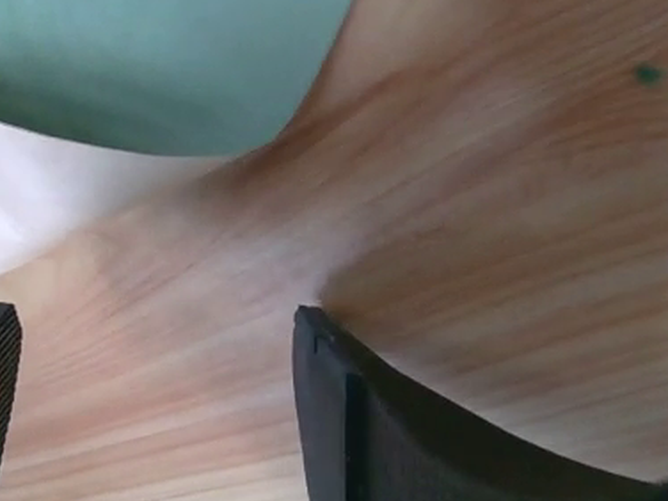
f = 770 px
- What's the depth of the surface at (57, 103) in this frame? A rough figure will do. Spell it out.
- Sixteen centimetres
- Estimate the camera's range to the surface at (508, 461). A rough figure will do. Spell it out.
- Eight centimetres
- Answer this for the image: the surface at (429, 381) closer to the camera than the surface at (414, 77)? Reply YES or NO.
- NO
- The surface at (619, 6) is how far from the camera? A rough figure will do. Spell it out.
- Eleven centimetres
- How far is it from the surface at (429, 381) over to the surface at (256, 159)? A rough figure will do. Spell it out.
- Five centimetres
